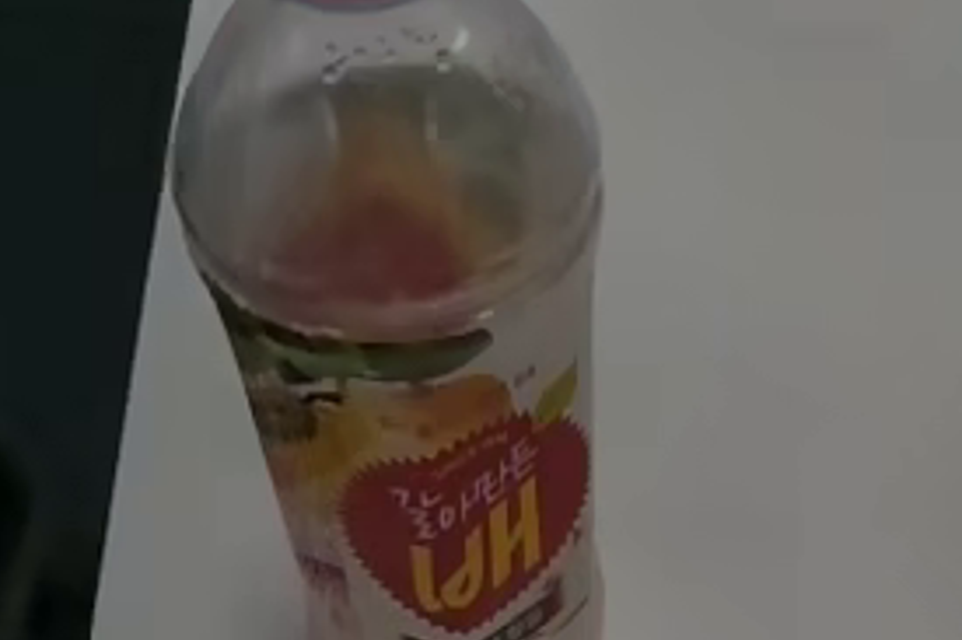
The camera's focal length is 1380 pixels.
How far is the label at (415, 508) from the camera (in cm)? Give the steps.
Real size ≈ 5.8 cm
Opposite edges: (284, 519), (591, 495)
Apparent size = √((591 - 284)² + (519 - 495)²) = 308 px
Distance from the camera = focal length × real size / apparent size = 1380 × 5.8 / 308 = 26.0 cm
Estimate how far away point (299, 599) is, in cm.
33.1
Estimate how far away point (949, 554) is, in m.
0.345
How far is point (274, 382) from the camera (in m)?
0.218
